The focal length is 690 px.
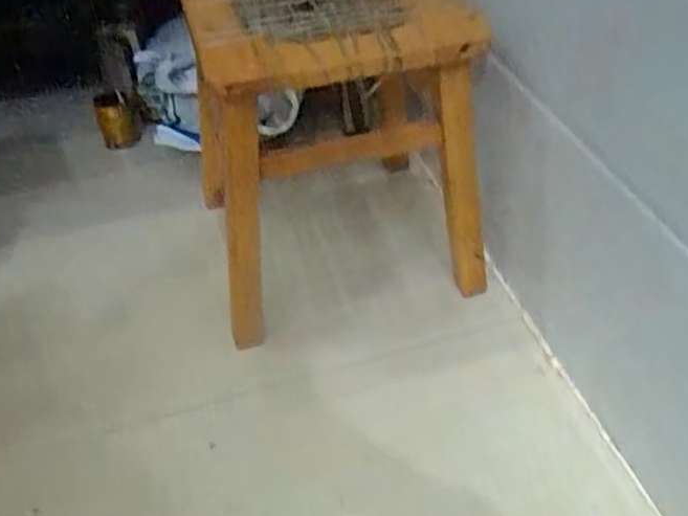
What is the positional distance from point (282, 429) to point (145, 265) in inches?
15.51

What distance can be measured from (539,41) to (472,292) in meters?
0.661

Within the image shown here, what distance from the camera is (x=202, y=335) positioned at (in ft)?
3.338

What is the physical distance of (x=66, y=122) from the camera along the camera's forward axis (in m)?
1.253

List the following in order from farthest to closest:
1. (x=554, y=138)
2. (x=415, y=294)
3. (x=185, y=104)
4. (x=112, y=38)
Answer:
(x=112, y=38) → (x=185, y=104) → (x=415, y=294) → (x=554, y=138)

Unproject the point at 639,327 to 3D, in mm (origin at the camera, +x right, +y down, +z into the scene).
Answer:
(351, 82, 817)

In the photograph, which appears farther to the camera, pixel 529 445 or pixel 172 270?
pixel 172 270

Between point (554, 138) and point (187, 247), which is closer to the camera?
point (554, 138)

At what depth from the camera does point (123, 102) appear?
1.185 m

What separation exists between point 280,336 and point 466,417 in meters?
0.259

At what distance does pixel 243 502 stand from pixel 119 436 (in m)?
0.185

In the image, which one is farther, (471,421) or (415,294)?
(415,294)

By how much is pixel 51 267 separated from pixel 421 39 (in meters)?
0.690

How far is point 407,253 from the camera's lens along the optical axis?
1017mm

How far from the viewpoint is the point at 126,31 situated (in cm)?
125.2

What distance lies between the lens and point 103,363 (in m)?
1.026

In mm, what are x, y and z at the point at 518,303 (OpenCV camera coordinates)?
(237, 61, 932)

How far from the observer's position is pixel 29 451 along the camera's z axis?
0.809 m

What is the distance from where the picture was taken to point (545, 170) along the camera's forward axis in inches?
35.32

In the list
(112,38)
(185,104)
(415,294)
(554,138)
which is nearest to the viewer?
(554,138)

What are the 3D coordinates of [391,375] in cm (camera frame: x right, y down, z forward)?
(5.8, 14.3, 84.8)

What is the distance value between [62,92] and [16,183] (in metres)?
0.185

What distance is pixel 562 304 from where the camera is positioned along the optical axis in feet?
2.987
